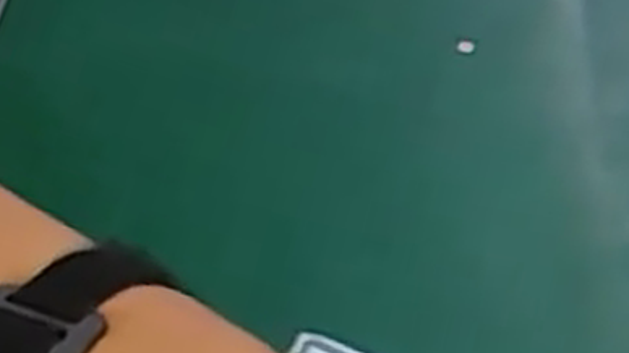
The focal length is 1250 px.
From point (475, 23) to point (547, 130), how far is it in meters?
0.067

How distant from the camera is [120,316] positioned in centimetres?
33.4

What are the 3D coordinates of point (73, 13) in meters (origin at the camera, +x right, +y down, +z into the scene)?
(-0.100, -0.069, 0.532)

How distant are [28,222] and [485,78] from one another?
0.216 metres

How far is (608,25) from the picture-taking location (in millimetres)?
513

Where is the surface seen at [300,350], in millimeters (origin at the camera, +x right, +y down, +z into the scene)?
(-3, 45, 327)

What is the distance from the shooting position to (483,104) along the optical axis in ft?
1.646

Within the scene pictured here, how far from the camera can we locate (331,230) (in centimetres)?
48.5

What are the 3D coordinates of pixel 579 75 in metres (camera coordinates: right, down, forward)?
(0.107, -0.041, 0.497)

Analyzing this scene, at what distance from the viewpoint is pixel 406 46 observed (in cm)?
52.6

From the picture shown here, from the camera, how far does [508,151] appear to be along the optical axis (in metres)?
0.486

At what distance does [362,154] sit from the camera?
0.504m

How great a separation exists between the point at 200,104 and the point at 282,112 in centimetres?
3.4

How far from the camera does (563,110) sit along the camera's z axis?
0.486 meters

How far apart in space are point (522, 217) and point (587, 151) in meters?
0.037

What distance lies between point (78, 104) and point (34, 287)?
0.612 feet

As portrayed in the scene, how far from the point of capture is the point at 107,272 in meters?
0.347
